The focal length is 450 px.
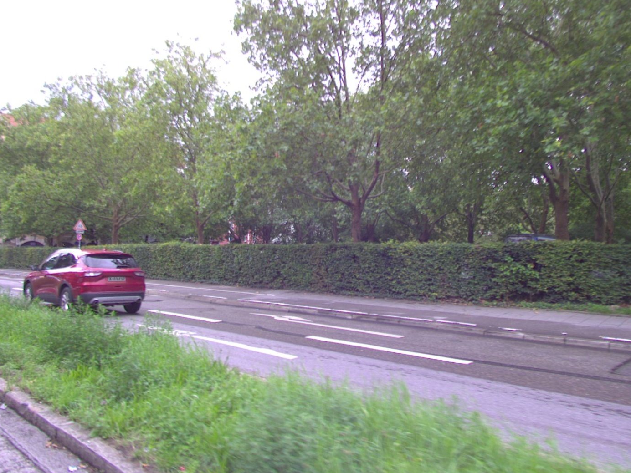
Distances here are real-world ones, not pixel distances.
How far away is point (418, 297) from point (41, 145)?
1331 inches

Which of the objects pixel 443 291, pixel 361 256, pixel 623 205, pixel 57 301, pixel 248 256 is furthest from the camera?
pixel 623 205

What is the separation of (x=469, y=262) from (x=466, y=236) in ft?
125

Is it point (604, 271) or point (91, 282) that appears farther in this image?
point (604, 271)

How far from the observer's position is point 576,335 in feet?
28.2

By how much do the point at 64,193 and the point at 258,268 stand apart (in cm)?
2441

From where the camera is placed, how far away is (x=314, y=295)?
16655 mm

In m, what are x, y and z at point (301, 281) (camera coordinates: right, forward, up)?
(-0.53, 17.46, -1.68)

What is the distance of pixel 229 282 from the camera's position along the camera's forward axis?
20516 mm

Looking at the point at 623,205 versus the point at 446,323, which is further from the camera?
the point at 623,205

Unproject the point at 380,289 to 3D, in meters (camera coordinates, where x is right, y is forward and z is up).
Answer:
(2.21, 15.38, -1.74)

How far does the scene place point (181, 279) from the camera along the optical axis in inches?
910

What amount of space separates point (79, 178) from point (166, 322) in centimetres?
2740

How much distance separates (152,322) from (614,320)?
10642mm

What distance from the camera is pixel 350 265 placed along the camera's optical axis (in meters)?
15.9

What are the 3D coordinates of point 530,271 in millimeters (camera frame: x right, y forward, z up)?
(5941, 12539, -936)

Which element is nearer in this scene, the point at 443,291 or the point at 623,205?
the point at 443,291

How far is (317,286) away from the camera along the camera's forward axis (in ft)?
55.8

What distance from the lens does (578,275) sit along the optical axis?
1213 centimetres

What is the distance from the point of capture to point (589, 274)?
39.1 ft

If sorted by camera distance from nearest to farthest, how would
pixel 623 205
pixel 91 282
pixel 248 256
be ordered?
pixel 91 282, pixel 248 256, pixel 623 205

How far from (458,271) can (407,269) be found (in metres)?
1.65

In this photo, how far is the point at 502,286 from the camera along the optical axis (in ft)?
43.2
